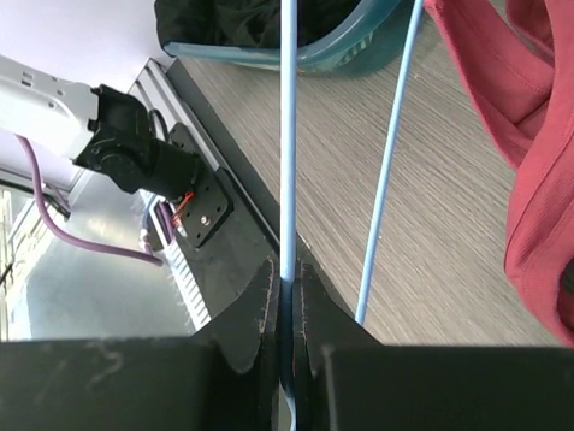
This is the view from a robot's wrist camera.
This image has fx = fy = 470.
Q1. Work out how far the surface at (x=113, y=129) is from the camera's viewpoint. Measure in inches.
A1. Somewhere near 18.6 inches.

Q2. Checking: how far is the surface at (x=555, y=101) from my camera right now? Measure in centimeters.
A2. The surface at (x=555, y=101) sits about 28.3 centimeters away.

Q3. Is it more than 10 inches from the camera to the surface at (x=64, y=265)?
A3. Yes.

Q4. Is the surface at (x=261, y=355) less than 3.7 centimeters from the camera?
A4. No.

